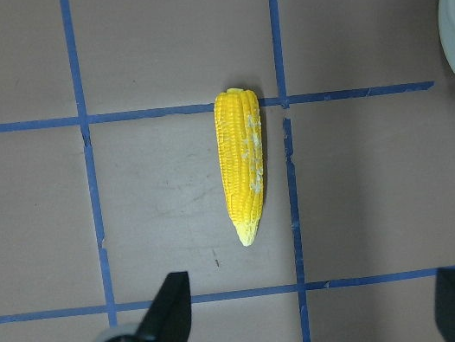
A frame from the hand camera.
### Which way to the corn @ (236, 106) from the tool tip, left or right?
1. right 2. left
2

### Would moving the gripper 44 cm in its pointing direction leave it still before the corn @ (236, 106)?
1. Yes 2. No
2

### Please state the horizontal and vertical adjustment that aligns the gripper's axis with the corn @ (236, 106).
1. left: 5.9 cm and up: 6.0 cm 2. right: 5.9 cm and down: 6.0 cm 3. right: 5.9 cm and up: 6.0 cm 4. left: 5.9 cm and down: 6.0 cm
1

